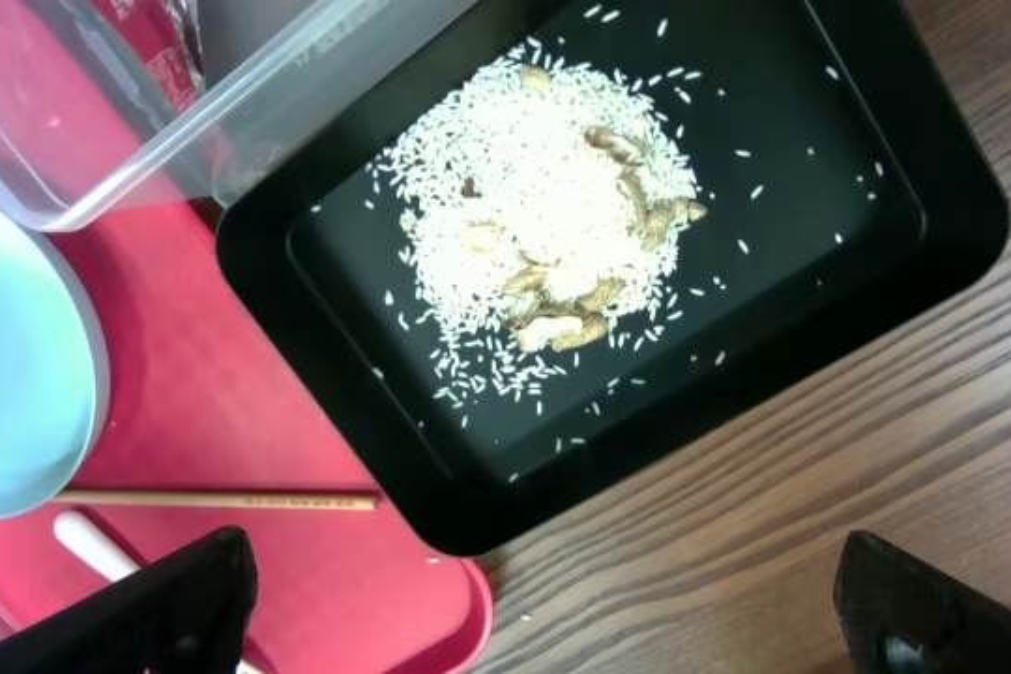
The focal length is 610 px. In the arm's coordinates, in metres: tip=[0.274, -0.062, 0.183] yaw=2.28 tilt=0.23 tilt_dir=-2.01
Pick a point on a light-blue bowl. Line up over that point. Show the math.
Light-blue bowl: at (29, 343)
Where the gripper would land: (585, 323)
Offset right in the picture: about -0.292 m
Offset up in the picture: about -0.019 m
Picture right, in the arm's axes = (cos(yaw), sin(yaw)) = (cos(2.28), sin(2.28)) = (-0.651, 0.759)
Picture up, in the arm's axes = (-sin(yaw), cos(yaw)) = (-0.759, -0.651)
Move = offset right * picture right + offset up * picture up = -0.292 * (-0.651, 0.759) + (-0.019) * (-0.759, -0.651) = (0.205, -0.209) m
Goal = tip + move = (0.274, -0.062) + (0.205, -0.209) = (0.479, -0.271) m
Distance to move = sqrt(0.205^2 + (-0.209)^2) = 0.293 m
Lined up to begin with (within 0.02 m)? 0.293 >= 0.02, so no
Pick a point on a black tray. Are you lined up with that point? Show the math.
Black tray: at (856, 261)
Where the gripper would land: (585, 323)
Offset right in the picture: about 0.116 m
Offset up in the picture: about 0.029 m
Picture right, in the arm's axes = (cos(yaw), sin(yaw)) = (cos(2.28), sin(2.28)) = (-0.651, 0.759)
Picture up, in the arm's axes = (-sin(yaw), cos(yaw)) = (-0.759, -0.651)
Move = offset right * picture right + offset up * picture up = 0.116 * (-0.651, 0.759) + 0.029 * (-0.759, -0.651) = (-0.098, 0.069) m
Goal = tip + move = (0.274, -0.062) + (-0.098, 0.069) = (0.176, 0.007) m
Distance to move = sqrt((-0.098)^2 + 0.069^2) = 0.120 m
Lined up (within 0.02 m)? 0.120 >= 0.02, so no
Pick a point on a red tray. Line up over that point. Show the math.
Red tray: at (373, 607)
Where the gripper would land: (585, 323)
Offset right in the picture: about -0.114 m
Offset up in the picture: about -0.165 m
Picture right, in the arm's axes = (cos(yaw), sin(yaw)) = (cos(2.28), sin(2.28)) = (-0.651, 0.759)
Picture up, in the arm's axes = (-sin(yaw), cos(yaw)) = (-0.759, -0.651)
Move = offset right * picture right + offset up * picture up = -0.114 * (-0.651, 0.759) + (-0.165) * (-0.759, -0.651) = (0.199, 0.021) m
Goal = tip + move = (0.274, -0.062) + (0.199, 0.021) = (0.473, -0.041) m
Distance to move = sqrt(0.199^2 + 0.021^2) = 0.200 m
Lined up to begin with (within 0.02 m)? 0.200 >= 0.02, so no
